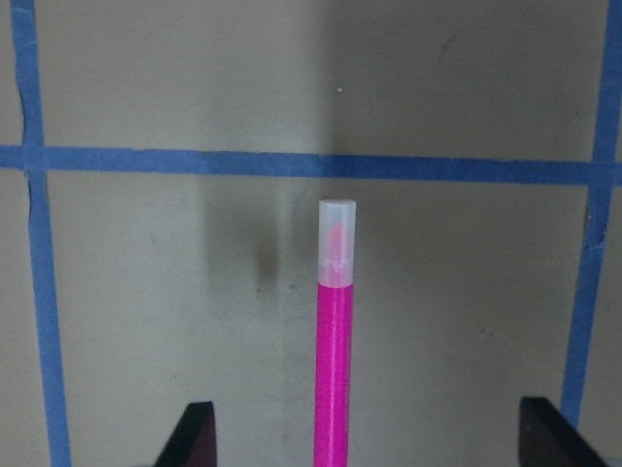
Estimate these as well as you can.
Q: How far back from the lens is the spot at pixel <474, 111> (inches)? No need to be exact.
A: 8
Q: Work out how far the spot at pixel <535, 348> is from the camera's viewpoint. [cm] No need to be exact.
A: 23
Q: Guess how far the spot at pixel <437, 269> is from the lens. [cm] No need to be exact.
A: 22
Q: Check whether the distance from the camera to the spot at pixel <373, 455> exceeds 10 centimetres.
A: yes
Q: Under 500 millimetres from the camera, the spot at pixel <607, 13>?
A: yes
